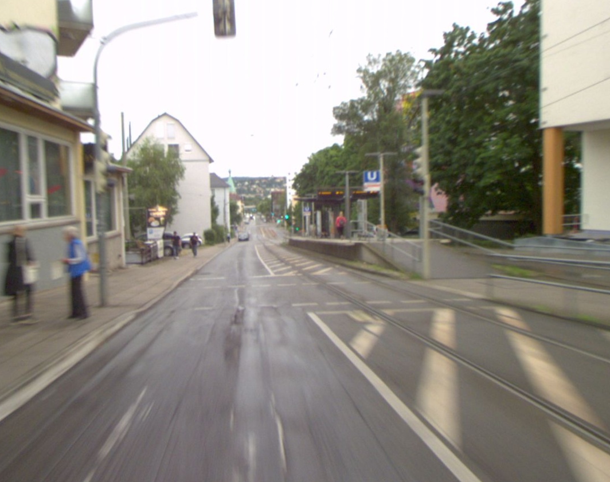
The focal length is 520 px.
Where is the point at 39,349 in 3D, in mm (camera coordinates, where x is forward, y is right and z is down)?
(6727, -3658, 1485)

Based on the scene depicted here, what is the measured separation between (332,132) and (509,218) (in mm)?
18032

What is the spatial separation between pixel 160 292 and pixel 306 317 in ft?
18.1

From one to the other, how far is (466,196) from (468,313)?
99.1 feet

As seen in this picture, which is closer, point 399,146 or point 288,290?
point 288,290

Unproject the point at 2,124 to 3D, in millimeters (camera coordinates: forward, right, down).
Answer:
(10421, -6594, -2513)

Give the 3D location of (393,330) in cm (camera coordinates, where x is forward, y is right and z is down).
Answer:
(882, 135, 146)

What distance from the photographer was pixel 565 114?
26142mm

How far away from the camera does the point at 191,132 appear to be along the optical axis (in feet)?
216

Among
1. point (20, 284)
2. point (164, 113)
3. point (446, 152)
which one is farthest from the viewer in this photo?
point (164, 113)

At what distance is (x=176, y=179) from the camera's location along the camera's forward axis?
5859 centimetres

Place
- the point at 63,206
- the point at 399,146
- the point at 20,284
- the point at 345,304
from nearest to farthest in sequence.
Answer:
the point at 20,284 → the point at 345,304 → the point at 63,206 → the point at 399,146

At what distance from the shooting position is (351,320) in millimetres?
9947

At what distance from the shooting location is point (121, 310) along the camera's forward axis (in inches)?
417

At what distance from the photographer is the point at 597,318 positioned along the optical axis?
10.2m

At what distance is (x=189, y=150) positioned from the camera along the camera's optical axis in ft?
217

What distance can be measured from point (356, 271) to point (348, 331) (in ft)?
36.0

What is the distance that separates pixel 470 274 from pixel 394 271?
227cm

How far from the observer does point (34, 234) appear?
11855mm

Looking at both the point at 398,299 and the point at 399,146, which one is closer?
the point at 398,299

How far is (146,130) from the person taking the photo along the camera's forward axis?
6378cm

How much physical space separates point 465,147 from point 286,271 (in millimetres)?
19938

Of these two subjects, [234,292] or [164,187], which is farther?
[164,187]
